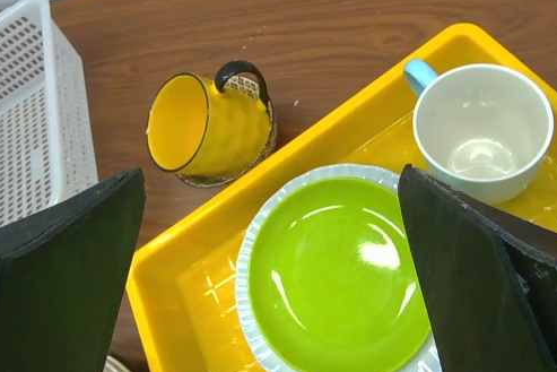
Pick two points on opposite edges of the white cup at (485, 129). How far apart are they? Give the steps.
Physical span ≈ 8.4 cm
Opposite edges: (418, 97), (544, 158)
Span in the image = √((544 − 418)² + (158 − 97)²) = 140 px
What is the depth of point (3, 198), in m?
0.589
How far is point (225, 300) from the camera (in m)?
0.409
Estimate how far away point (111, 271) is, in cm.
11.9
